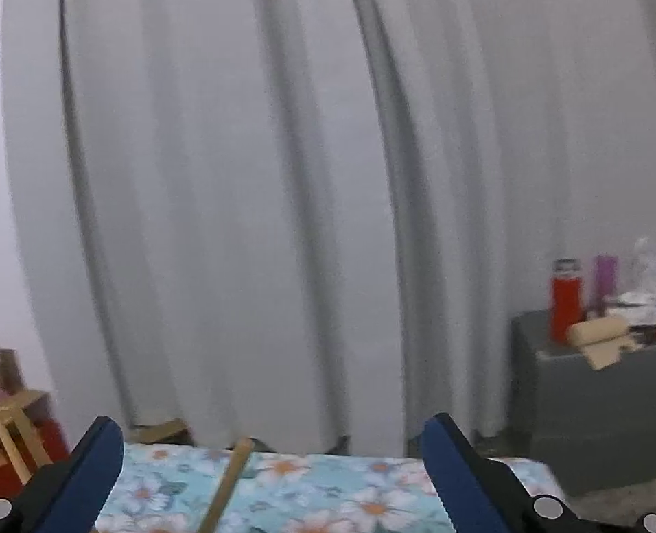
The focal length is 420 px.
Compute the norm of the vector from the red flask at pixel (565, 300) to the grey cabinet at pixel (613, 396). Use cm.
roughly 25.7 centimeters

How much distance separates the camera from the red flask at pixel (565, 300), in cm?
roughly 88.8 centimeters

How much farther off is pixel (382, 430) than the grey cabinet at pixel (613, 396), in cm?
roughly 31.9 centimeters

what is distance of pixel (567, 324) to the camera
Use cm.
roughly 89.1 centimeters

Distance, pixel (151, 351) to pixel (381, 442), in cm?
roughly 85.9 centimeters

